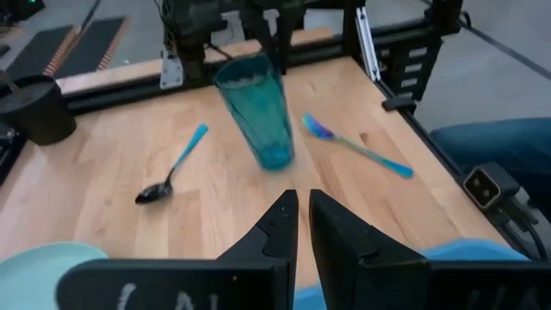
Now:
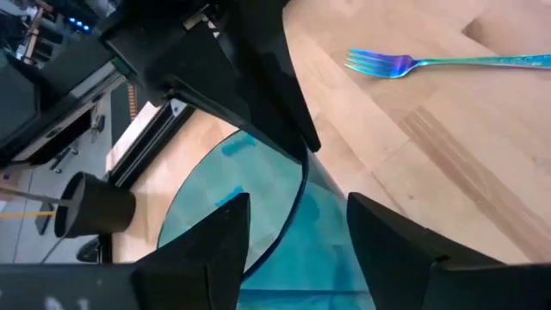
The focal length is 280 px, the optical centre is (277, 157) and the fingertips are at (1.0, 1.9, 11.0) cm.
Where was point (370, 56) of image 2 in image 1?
[314, 121]
